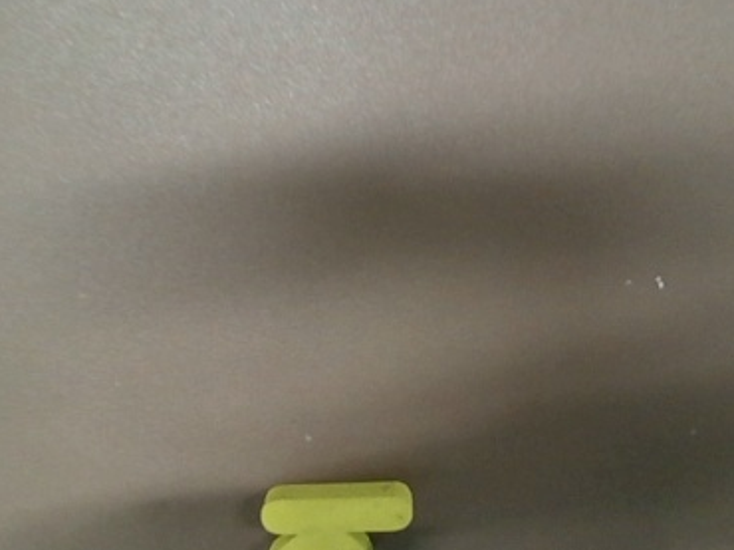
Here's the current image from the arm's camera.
How far off is the spot at pixel column 715, row 521 from whoever took this picture? [centimetres] Digits only. Answer: 18
How much distance lies between the spot at pixel column 564, row 26 and the spot at pixel column 397, row 465, point to point? [centimetres] Digits only. Answer: 10
depth of the spot at pixel column 409, row 360
[centimetres] Digits only. Answer: 17
Compute the depth of the spot at pixel column 572, row 290 in camera coordinates. [centimetres] Digits only. Answer: 17
